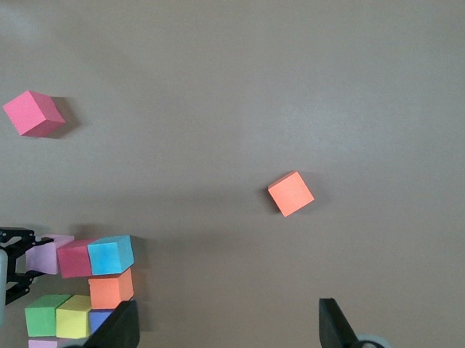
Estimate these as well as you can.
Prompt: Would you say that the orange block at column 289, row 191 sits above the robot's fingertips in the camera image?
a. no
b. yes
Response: b

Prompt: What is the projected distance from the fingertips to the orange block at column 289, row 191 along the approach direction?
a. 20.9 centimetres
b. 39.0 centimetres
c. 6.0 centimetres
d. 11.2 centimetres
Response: b

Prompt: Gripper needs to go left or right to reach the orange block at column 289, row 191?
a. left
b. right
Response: b

